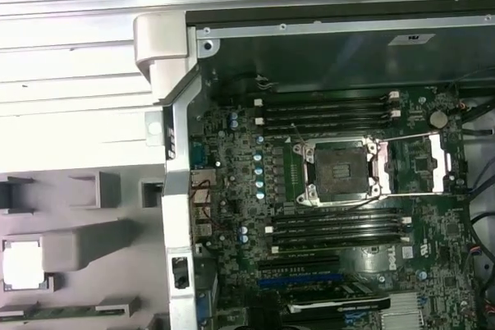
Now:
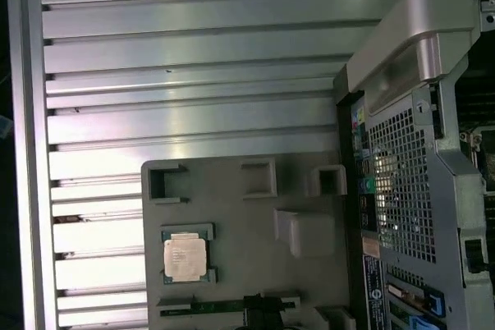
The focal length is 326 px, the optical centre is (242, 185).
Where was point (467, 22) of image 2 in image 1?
[179, 50]
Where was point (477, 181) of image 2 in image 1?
[184, 201]
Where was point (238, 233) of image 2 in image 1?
hidden
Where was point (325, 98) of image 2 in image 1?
hidden
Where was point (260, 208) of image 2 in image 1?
[102, 218]
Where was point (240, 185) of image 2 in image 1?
[84, 196]
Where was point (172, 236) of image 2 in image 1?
[12, 244]
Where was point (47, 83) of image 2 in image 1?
out of view
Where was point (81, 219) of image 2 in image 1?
out of view
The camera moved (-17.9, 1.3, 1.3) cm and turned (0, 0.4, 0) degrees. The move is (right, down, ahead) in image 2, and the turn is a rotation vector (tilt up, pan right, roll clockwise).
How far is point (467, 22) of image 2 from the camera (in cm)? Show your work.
In image 1: (179, 50)
Lens distortion: small
Corrected for the turn = (179, 50) rotated by (0, -0.4, 0) degrees = (177, 50)
Shift in x = 177 - 467 = -290 px
Pixels from centre = 177 - 242 = -65 px
Depth = (focal length * move right - pixels from centre * move ahead) / shift = (326 * (-17.9) - (-65) * 1.3) / (-290) = (-5835.4 - (-84.5)) / (-290) = -5750.9 / (-290) = 19.8 cm
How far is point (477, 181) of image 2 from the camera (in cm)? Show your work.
In image 1: (184, 201)
Lens distortion: small
Corrected for the turn = (184, 201) rotated by (0, -0.4, 0) degrees = (182, 201)
Shift in x = 182 - 477 = -295 px
Pixels from centre = 182 - 242 = -60 px
Depth = (focal length * move right - pixels from centre * move ahead) / shift = (326 * (-17.9) - (-60) * 1.3) / (-295) = (-5835.4 - (-78)) / (-295) = -5757.4 / (-295) = 19.5 cm
